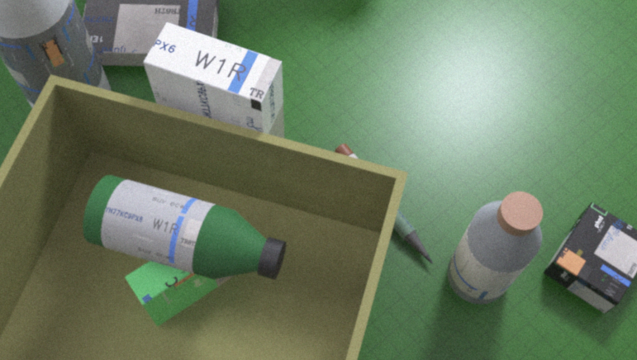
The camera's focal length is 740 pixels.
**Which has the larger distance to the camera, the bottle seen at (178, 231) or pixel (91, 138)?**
pixel (91, 138)

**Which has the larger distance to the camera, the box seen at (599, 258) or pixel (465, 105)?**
pixel (465, 105)

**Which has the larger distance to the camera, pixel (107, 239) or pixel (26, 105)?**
pixel (26, 105)

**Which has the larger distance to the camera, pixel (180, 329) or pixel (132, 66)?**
pixel (132, 66)

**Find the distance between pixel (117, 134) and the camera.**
65.4 centimetres

